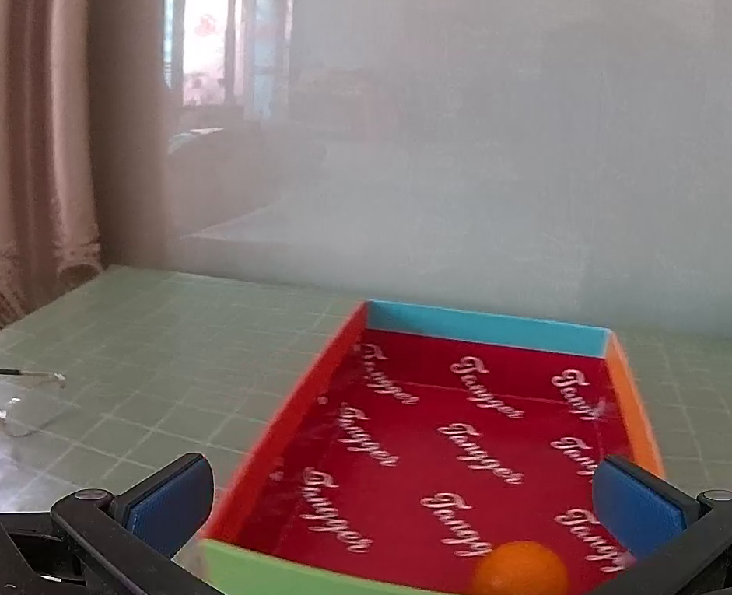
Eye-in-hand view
So how far away from us is point 674,550 in this picture?
about 7.2cm
In this picture, how far from the camera is point 100,127?
about 65.1cm
Tell me the depth offset from point 415,411 to point 690,211.
about 11.7cm
Straight-line distance, point 674,550 to point 616,160?
about 49.0cm
How far into the scene is point 239,180, counting from the camera?
about 61.6cm
